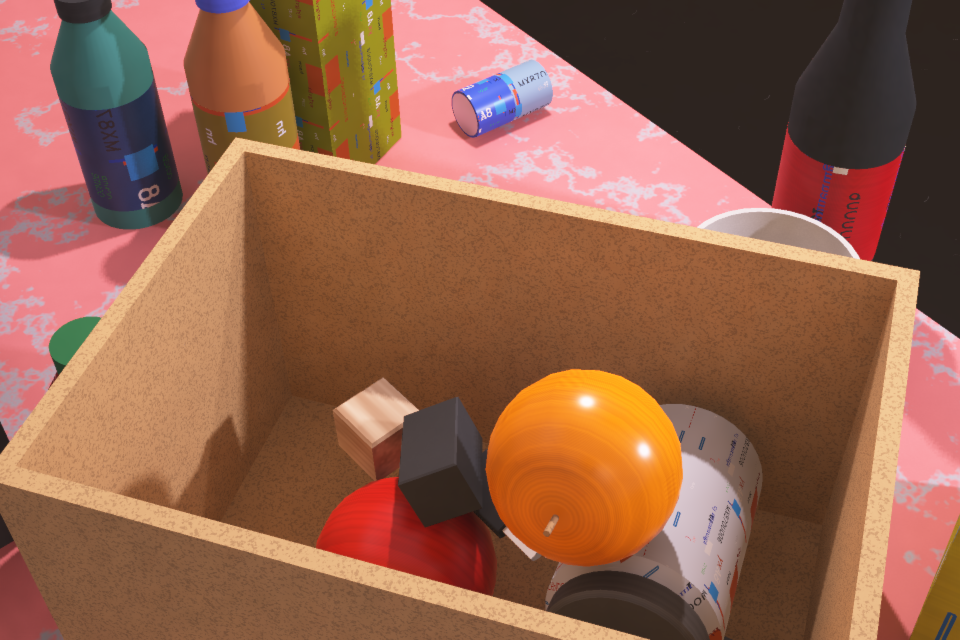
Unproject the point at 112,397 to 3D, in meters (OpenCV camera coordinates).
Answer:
(-0.145, 0.030, 0.491)

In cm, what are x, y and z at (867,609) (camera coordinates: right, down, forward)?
(12.1, 9.1, 39.0)

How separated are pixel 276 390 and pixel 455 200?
17.5 cm

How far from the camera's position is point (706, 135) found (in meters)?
2.13

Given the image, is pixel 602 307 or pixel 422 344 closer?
pixel 602 307

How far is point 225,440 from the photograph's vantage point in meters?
0.60

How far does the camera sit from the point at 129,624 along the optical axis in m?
0.48

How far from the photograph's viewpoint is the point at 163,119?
2.475 feet

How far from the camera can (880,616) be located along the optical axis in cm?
58.0

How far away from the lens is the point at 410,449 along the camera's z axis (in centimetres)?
51.9

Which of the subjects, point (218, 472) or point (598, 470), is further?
point (218, 472)

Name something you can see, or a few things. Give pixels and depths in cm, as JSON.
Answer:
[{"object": "bottle", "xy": [114, 116], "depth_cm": 71.8}, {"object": "block", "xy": [441, 462], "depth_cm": 50.2}]

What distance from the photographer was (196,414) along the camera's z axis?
567 millimetres

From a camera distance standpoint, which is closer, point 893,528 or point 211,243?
point 211,243

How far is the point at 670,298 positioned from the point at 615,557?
0.436 feet

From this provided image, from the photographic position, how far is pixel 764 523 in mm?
613

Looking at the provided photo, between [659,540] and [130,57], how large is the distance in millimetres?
422

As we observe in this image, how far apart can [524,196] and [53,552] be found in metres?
0.23
